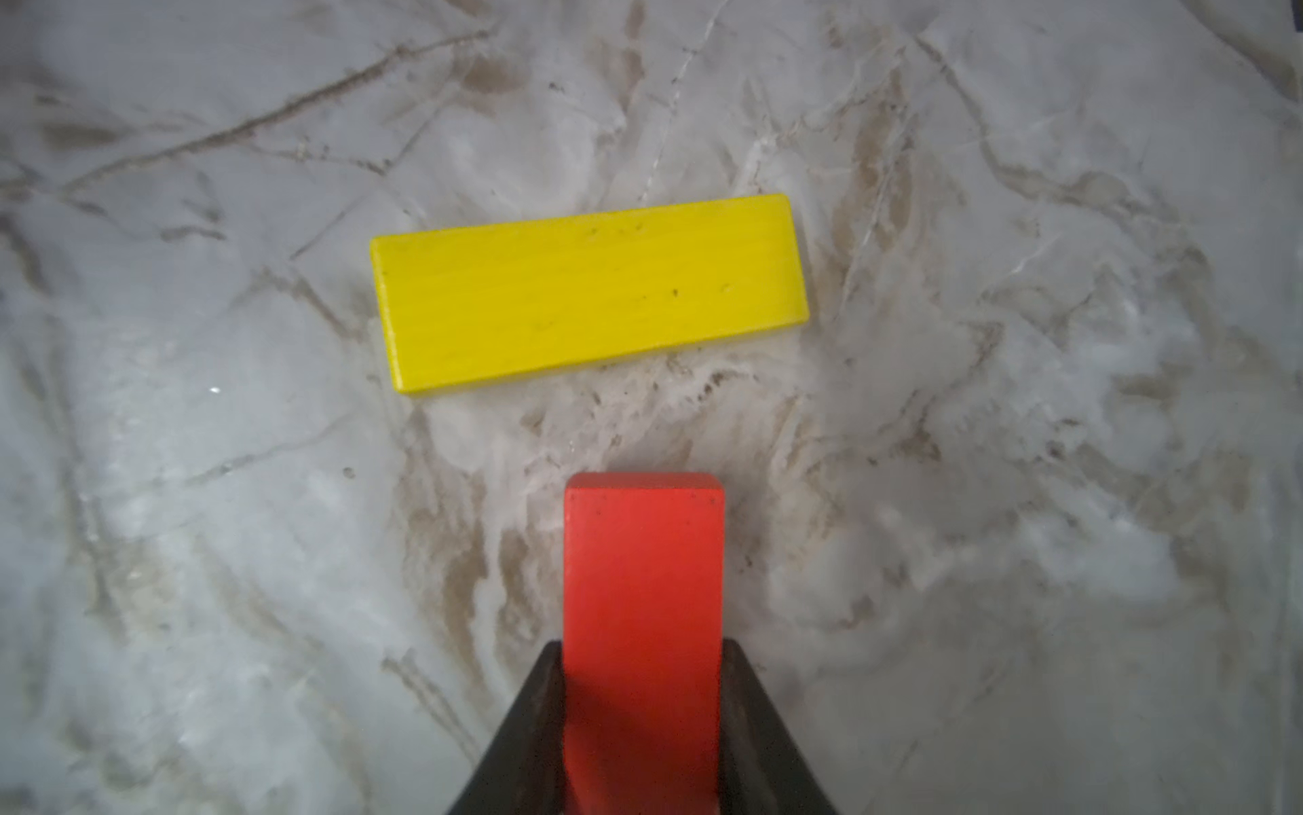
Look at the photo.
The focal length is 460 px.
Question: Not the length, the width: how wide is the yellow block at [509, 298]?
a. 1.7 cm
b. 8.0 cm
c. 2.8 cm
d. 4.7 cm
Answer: c. 2.8 cm

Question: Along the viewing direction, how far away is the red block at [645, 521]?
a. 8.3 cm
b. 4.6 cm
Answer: a. 8.3 cm

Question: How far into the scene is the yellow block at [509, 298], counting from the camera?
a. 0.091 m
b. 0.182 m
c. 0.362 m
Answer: a. 0.091 m

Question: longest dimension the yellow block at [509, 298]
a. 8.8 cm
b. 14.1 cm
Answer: a. 8.8 cm

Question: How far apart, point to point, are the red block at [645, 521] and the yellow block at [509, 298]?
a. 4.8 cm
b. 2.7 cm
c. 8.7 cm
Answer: a. 4.8 cm

